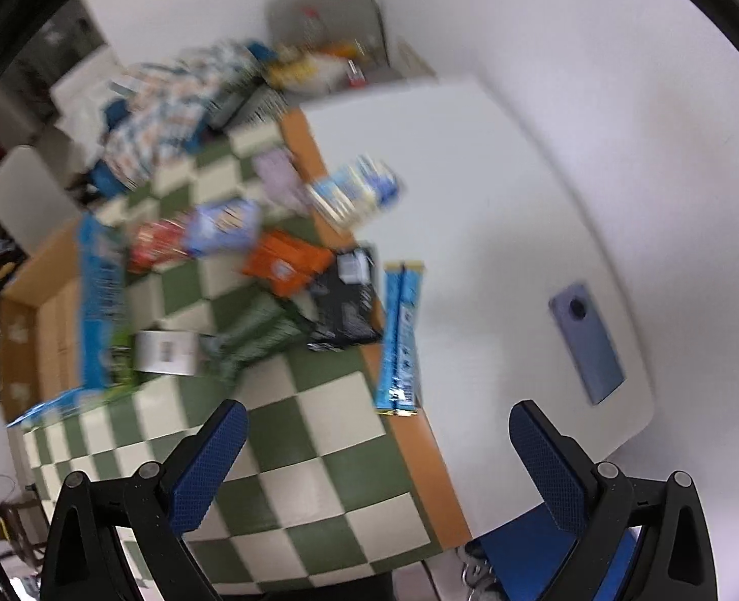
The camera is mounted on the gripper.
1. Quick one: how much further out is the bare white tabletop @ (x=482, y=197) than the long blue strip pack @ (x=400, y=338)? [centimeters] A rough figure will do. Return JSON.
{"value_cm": 6}
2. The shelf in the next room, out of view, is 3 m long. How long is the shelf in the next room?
3 m
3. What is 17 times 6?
17 times 6 is 102.
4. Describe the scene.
A white table is partly covered by a green and cream checkered cloth with a brown edge. Several colorful packets and a small white box lie in and around the middle, with a cardboard box at the left and a phone at the right. Two dark gripper fingers reach in from the bottom.
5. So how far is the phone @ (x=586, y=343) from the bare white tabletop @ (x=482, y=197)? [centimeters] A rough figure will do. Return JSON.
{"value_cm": 25}
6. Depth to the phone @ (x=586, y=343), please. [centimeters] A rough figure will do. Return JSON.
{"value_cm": 34}
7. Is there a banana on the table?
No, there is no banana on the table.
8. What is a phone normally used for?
Calling and messaging people
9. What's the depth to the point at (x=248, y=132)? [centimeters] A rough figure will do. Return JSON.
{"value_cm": 45}
